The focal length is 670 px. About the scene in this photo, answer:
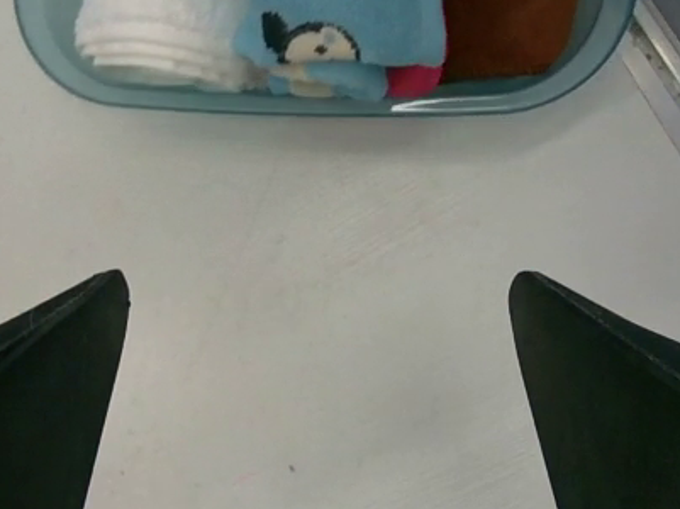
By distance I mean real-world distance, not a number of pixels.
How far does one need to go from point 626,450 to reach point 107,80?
0.364 meters

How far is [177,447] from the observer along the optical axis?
0.440 m

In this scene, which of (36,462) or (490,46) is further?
(490,46)

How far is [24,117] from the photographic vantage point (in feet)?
1.533

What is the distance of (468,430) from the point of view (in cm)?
42.0

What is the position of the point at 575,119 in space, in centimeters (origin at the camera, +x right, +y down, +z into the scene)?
(15.1, -8.7, 42.5)

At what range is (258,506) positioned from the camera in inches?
17.00

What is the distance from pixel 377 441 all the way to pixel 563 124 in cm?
23.3

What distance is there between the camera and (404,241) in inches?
17.01

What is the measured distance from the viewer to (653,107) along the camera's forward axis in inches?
16.78

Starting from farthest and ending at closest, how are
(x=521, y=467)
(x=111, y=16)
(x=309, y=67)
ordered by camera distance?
(x=521, y=467) → (x=111, y=16) → (x=309, y=67)

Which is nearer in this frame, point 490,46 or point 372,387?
point 490,46

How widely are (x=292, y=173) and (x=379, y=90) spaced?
0.399 ft

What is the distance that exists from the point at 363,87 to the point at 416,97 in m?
0.052

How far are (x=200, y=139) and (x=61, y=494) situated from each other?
0.360 m

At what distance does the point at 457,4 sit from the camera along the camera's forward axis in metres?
0.371

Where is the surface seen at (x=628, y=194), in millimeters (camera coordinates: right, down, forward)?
(180, -38, 419)

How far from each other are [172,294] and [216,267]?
3.5 centimetres

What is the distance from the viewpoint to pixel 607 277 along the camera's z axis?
16.42 inches

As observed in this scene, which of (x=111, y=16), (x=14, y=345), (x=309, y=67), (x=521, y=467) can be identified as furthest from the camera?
(x=521, y=467)

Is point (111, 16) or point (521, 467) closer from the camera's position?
point (111, 16)

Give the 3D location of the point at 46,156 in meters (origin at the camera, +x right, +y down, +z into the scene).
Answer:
(-0.208, -0.069, 0.463)

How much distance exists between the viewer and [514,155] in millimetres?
428
